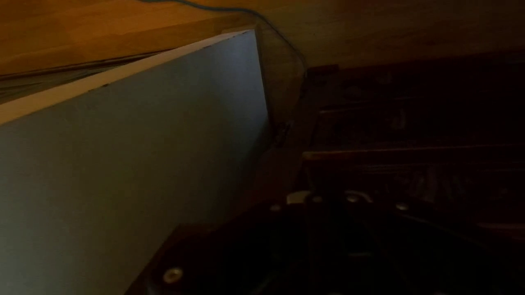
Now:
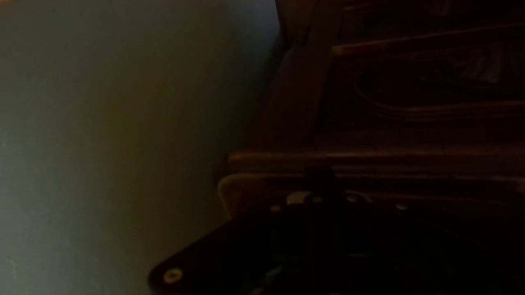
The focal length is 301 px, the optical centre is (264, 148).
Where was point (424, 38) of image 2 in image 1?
[380, 152]
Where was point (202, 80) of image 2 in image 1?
[188, 169]
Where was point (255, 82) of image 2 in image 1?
[241, 167]
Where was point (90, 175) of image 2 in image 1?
[64, 268]
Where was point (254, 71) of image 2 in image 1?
[240, 156]
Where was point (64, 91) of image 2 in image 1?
[55, 189]
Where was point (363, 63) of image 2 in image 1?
[327, 171]
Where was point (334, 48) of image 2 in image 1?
[304, 154]
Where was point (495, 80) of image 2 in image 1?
[432, 201]
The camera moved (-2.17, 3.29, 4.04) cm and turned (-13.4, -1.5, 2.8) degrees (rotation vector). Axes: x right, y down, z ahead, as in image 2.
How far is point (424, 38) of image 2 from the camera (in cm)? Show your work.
Same point in image 1: (380, 152)
Lens distortion: small
With the camera's turn undone = (380, 152) rotated by (13.4, 1.5, -2.8) degrees = (391, 74)
Disparity in y = 74 − 38 = 36 px
Pixels from centre = 74 − 148 = -74 px
Depth = (focal length × move down − pixels from centre × move ahead) ÷ disparity = (301 × 3.29 − (-74) × 4.04) ÷ 36 = (990.29 − (-298.96)) ÷ 36 = 1289.25 ÷ 36 = 35.8 cm
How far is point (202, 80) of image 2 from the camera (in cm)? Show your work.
Same point in image 1: (188, 169)
Lens distortion: small
With the camera's turn undone = (188, 169) rotated by (13.4, 1.5, -2.8) degrees = (195, 102)
Disparity in y = 102 − 80 = 22 px
Pixels from centre = 102 − 148 = -46 px
Depth = (focal length × move down − pixels from centre × move ahead) ÷ disparity = (301 × 3.29 − (-46) × 4.04) ÷ 22 = (990.29 − (-185.84)) ÷ 22 = 1176.13 ÷ 22 = 53.5 cm
